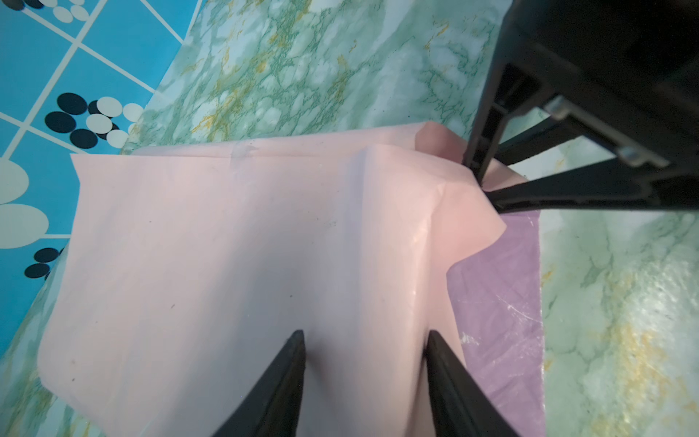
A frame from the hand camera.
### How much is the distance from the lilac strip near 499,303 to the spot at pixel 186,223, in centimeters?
17.9 cm

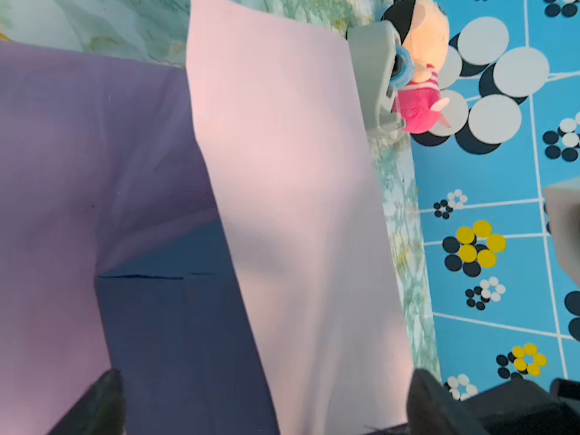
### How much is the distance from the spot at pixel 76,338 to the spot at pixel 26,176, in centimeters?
5.7 cm

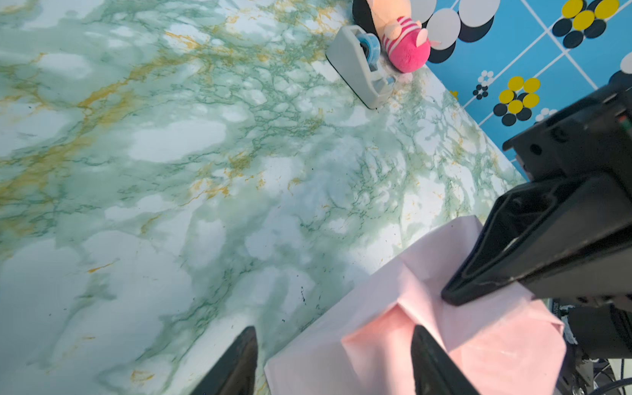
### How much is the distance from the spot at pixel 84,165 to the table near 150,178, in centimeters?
4.3 cm

